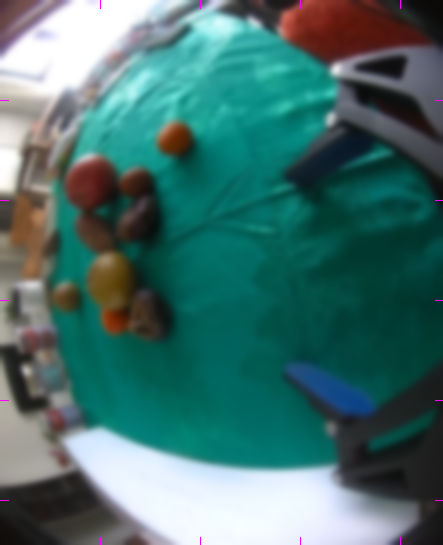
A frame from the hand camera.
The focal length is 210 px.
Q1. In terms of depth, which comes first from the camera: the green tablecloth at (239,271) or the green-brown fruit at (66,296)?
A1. The green tablecloth

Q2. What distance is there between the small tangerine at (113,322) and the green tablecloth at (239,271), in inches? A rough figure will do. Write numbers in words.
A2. Five inches

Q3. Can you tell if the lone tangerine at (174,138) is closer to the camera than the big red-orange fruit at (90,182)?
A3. Yes

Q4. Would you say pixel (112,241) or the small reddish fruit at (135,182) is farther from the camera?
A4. Pixel (112,241)

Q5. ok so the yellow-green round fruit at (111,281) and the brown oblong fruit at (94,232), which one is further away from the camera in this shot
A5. The brown oblong fruit

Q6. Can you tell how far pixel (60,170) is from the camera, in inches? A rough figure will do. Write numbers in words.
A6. Fifteen inches

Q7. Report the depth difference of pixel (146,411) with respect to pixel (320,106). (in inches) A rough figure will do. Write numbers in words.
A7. Four inches

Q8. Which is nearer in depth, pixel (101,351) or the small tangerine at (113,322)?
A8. The small tangerine at (113,322)

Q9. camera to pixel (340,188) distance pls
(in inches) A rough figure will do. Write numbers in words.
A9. Four inches

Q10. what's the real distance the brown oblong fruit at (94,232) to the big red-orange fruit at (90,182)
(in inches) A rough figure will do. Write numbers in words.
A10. Two inches

